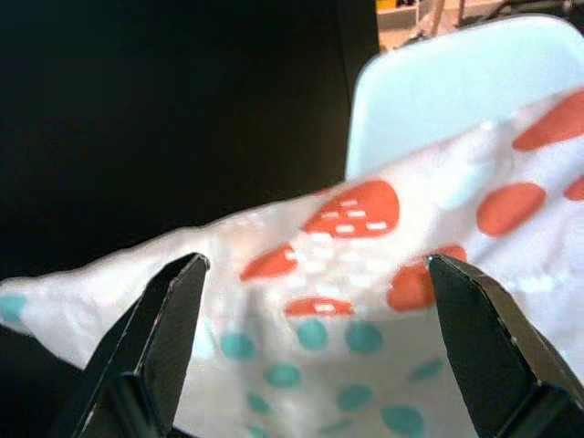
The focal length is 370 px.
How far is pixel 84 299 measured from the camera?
0.17 metres

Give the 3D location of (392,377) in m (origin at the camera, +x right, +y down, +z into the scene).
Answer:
(0.036, 0.059, 0.139)

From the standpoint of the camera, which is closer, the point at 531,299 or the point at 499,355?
the point at 499,355

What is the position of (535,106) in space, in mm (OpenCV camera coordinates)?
(93, -44, 144)

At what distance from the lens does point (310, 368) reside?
14.9 centimetres

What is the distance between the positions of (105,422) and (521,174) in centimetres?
14.1

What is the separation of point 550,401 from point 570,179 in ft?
0.31

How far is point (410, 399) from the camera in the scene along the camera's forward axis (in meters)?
0.14

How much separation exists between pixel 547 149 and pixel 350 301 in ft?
0.29

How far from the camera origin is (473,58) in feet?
1.52

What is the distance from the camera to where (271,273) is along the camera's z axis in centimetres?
15.6

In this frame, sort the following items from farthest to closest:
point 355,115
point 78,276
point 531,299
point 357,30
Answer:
1. point 357,30
2. point 355,115
3. point 78,276
4. point 531,299

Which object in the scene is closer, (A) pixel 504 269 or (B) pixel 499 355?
(B) pixel 499 355

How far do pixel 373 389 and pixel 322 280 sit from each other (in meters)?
0.05

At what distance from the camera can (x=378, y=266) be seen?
143 mm

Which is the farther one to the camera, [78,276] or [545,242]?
[78,276]

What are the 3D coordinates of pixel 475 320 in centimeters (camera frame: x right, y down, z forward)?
(4.2, 2.4, 8.7)

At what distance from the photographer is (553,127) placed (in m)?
0.14

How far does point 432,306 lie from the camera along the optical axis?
125mm

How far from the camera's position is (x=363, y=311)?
136 mm

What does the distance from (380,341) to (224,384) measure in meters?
0.08

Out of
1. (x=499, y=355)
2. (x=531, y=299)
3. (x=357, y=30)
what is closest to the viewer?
(x=499, y=355)

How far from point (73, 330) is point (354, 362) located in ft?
0.43
